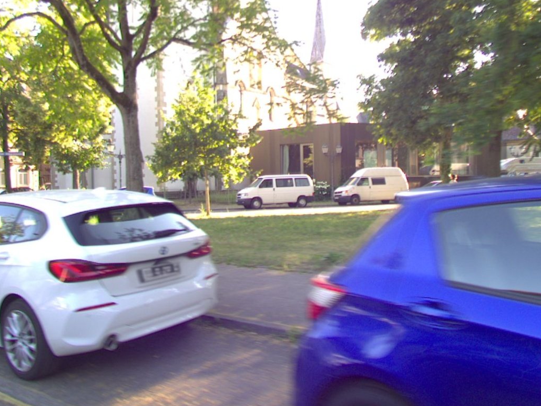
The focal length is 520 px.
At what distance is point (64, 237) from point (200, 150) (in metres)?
19.3

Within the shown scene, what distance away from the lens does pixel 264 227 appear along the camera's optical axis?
46.8 feet

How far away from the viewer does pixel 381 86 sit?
23.0 m

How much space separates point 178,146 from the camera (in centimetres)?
2341

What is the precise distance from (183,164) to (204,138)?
6.16ft

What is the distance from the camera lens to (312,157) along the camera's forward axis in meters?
48.0

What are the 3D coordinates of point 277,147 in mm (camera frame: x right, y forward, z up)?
(572, 41446, 4260)

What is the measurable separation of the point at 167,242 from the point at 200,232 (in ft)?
1.63

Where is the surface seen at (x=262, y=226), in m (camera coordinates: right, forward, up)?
(-0.24, 14.40, -0.63)

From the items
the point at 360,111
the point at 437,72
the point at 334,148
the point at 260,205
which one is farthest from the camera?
the point at 334,148

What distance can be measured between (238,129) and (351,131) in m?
17.0

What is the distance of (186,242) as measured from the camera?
4.59 m

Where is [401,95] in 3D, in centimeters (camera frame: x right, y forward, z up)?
(474, 1890, 377)

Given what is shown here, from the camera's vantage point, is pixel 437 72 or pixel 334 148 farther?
pixel 334 148

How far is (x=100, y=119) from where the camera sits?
60.0 feet

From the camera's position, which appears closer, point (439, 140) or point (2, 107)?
point (439, 140)

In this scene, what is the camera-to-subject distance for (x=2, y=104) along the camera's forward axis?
165ft

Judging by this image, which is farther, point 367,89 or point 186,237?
point 367,89

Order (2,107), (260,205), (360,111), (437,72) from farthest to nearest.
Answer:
(2,107) > (260,205) > (360,111) > (437,72)

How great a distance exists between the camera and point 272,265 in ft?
27.0

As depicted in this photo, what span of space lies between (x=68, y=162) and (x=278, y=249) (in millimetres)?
25644

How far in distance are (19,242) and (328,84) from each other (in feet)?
38.9

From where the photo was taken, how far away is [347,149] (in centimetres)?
3832
